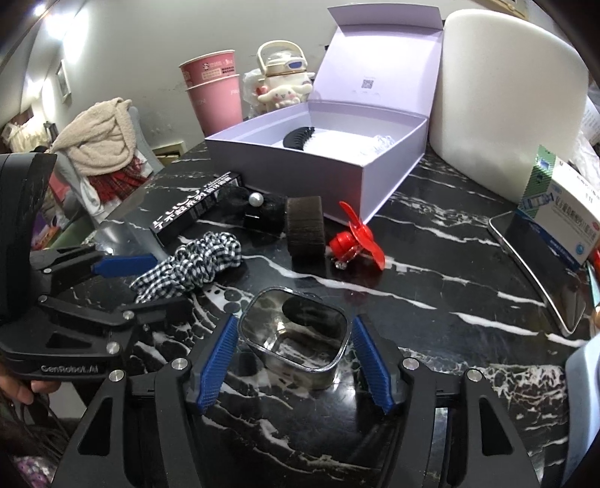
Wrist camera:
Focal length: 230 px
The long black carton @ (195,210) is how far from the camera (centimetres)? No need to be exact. 22
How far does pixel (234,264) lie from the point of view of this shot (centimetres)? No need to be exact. 17
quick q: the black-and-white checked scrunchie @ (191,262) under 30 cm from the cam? yes
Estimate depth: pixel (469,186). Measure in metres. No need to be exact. 0.22
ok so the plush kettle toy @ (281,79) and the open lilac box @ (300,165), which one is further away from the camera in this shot plush kettle toy
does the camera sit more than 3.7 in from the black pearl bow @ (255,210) yes
